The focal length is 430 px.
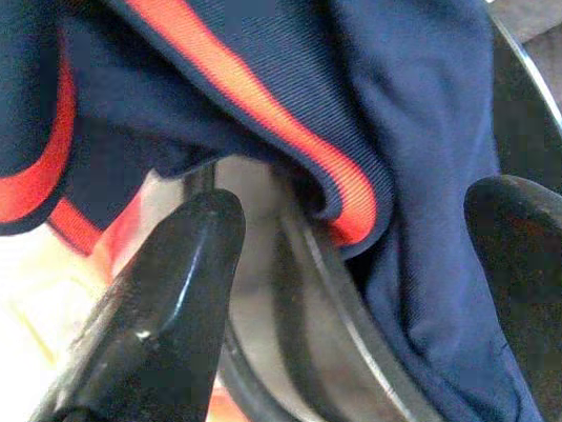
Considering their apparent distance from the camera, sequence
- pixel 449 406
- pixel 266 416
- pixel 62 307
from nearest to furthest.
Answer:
pixel 449 406, pixel 266 416, pixel 62 307

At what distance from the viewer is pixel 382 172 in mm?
112

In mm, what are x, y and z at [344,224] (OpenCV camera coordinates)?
(17, 4, 116)

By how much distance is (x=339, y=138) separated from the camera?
4.15 inches

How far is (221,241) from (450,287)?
78 mm

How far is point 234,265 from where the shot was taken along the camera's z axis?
0.317 ft

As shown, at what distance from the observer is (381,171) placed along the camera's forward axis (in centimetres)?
11.2

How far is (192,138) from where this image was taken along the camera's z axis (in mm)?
107

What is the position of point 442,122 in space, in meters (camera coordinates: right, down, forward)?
(0.043, -0.023, 0.112)

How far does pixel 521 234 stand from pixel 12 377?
79.0 cm

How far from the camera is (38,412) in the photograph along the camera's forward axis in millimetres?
56

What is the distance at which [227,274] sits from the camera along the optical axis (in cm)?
8.7

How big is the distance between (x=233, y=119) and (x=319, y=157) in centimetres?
2.3

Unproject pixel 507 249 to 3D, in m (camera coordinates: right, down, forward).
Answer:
(0.046, 0.008, 0.086)

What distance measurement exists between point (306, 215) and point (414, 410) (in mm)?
62

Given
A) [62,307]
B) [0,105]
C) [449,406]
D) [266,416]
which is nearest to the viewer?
[0,105]

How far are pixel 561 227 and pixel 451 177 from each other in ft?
0.167

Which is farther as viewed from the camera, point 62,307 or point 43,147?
point 62,307

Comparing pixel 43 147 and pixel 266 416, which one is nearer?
pixel 43 147

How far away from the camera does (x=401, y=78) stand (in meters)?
0.103

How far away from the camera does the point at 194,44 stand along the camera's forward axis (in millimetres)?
90

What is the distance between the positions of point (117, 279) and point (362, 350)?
0.074 meters

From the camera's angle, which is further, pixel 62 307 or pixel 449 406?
pixel 62 307
